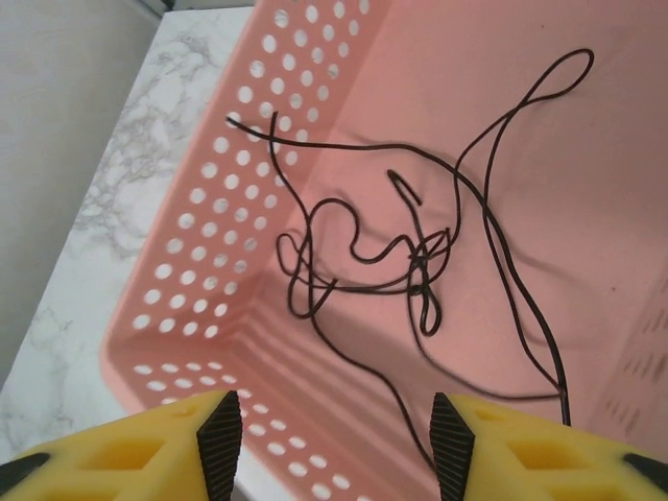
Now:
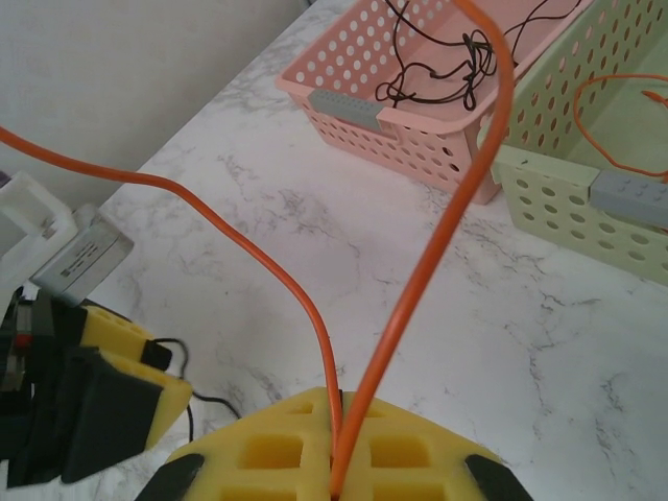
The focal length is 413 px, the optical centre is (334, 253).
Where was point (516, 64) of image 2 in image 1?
[493, 214]
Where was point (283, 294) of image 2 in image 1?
out of view
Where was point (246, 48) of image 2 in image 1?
[96, 116]
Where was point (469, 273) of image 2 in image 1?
out of view
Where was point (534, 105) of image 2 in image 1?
out of view
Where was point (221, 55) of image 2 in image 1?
[65, 143]
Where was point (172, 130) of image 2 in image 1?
[47, 265]
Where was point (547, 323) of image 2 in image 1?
out of view
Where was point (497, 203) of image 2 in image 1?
out of view
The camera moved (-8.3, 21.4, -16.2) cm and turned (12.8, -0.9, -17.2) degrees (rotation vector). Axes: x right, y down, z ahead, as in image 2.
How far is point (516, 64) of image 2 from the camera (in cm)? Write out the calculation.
Same point in image 1: (493, 214)
Lens distortion: small
Without the rotation = (493, 214) rotated by (-12.8, 0.9, 17.2) degrees = (494, 357)
Parallax in y = 357 - 64 = 293 px
Pixels from centre = 357 - 253 = 104 px
Depth = (focal length * move down - pixels from centre * move ahead) / parallax = (413 * 21.4 - 104 * (-16.2)) / 293 = (8838.2 - (-1684.8)) / 293 = 10523 / 293 = 35.9 cm
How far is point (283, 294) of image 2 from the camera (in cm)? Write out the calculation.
Same point in image 1: out of view, so can't triangulate
Depth by eye ~ 32.7 cm
